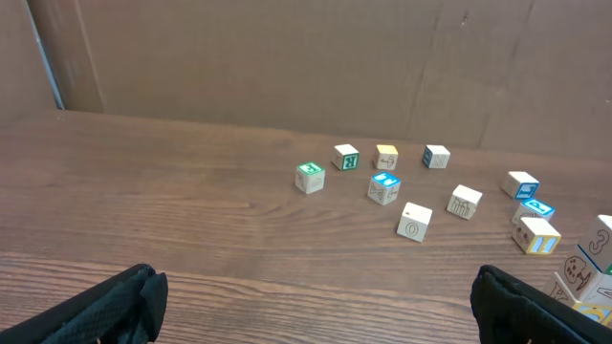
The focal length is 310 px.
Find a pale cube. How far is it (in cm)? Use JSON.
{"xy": [309, 172], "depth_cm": 42.2}
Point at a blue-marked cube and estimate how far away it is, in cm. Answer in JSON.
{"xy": [385, 182], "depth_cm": 41.4}
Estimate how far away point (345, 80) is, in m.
0.58
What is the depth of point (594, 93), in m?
0.55
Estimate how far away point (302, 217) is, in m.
0.39
